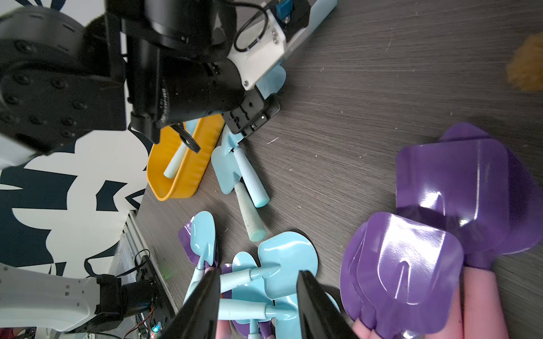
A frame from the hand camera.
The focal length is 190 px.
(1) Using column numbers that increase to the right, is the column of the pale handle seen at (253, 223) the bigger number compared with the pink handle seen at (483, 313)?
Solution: no
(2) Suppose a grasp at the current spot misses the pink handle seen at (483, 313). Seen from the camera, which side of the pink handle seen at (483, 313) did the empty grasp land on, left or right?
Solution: left
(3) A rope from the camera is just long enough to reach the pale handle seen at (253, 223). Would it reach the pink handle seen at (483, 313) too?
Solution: yes
